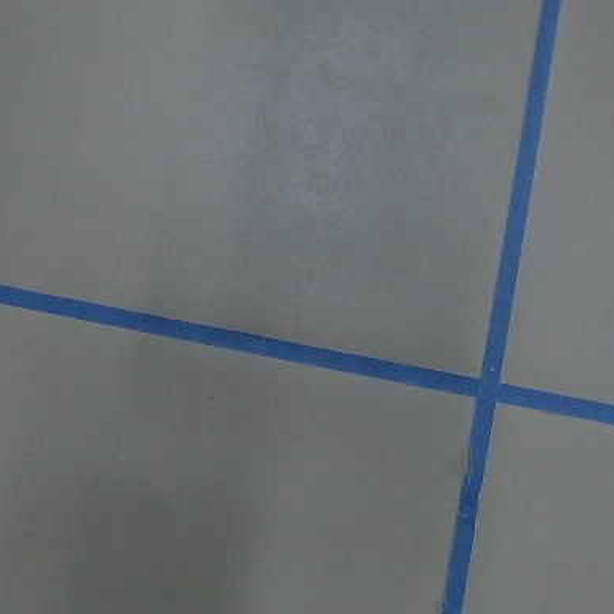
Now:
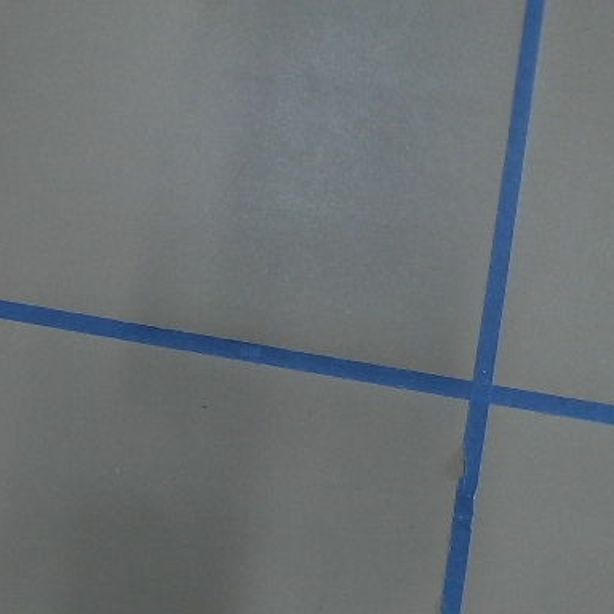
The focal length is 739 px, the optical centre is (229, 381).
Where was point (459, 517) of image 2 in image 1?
[463, 514]
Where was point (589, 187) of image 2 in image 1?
[601, 187]
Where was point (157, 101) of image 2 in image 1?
[170, 91]
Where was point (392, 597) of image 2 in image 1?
[394, 593]
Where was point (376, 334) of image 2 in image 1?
[384, 330]
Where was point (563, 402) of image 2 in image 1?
[571, 402]
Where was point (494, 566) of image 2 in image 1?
[498, 565]
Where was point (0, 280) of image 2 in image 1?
[9, 267]
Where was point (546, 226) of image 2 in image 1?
[557, 225]
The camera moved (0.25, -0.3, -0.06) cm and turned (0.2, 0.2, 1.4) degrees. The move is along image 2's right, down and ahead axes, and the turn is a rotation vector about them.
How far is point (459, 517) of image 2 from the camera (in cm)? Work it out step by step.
Match in image 1: (463, 514)
Lens distortion: small
Corrected for the turn = (463, 514) rotated by (-0.2, -0.2, -1.4) degrees = (464, 511)
Parallax in y = 511 − 517 = -6 px, too small to triangulate
Estimated depth ≈ 37.4 cm
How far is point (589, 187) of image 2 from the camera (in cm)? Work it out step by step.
Match in image 1: (601, 187)
Lens distortion: small
Corrected for the turn = (601, 187) rotated by (-0.2, -0.2, -1.4) degrees = (593, 181)
Parallax in y = 181 − 187 = -6 px, too small to triangulate
Estimated depth ≈ 39.5 cm
